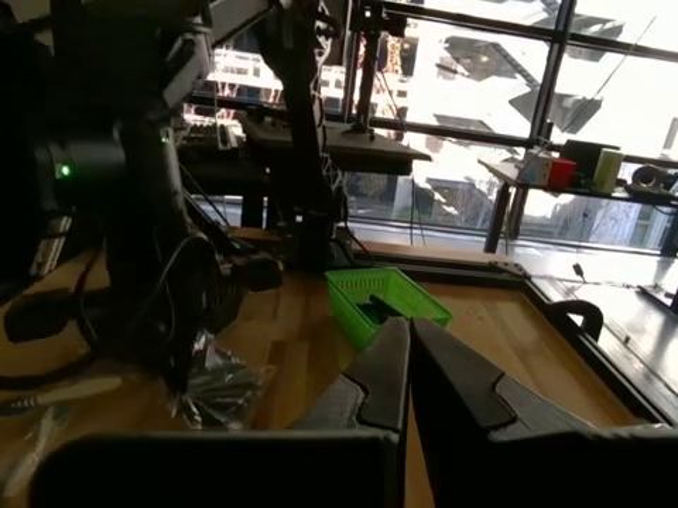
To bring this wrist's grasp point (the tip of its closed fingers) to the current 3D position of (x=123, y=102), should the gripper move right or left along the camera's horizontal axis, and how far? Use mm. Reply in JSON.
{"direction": "left", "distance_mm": 152}

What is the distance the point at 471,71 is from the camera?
10.923 feet

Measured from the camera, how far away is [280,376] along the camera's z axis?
0.483 meters

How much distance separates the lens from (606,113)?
11.151 ft

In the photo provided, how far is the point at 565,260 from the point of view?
11.472ft

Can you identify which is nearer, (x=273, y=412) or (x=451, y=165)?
(x=273, y=412)

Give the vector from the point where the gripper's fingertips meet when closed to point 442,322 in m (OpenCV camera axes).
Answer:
(0.104, 0.062, 0.420)

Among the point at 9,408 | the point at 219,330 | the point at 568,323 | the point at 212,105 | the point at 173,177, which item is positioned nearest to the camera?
the point at 173,177

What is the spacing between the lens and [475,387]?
6.8 centimetres

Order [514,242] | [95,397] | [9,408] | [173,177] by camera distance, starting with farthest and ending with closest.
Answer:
[514,242] → [95,397] → [9,408] → [173,177]

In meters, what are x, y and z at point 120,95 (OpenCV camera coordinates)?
(-0.135, -0.099, 0.291)

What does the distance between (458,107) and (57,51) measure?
344.1 cm

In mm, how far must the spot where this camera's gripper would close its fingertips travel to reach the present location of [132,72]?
267

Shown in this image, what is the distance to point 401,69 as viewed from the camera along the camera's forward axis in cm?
333.4

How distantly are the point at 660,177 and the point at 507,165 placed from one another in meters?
0.892

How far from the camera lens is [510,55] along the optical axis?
329.1 centimetres

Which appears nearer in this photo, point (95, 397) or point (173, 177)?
point (173, 177)

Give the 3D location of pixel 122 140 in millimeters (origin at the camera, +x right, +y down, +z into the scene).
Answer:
(-138, -72, 299)

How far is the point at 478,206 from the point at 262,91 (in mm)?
1845

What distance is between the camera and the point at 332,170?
702 mm

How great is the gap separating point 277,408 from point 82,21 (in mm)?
339

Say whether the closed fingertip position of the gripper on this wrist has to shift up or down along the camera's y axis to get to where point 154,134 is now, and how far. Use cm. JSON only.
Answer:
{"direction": "up", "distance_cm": 9.8}

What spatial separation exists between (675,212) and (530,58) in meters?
1.708

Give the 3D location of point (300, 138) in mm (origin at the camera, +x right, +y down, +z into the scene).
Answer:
(-52, -158, 630)

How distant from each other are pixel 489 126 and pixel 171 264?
11.541 ft

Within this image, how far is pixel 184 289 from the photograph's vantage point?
329 mm

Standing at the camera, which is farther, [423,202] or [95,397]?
[423,202]
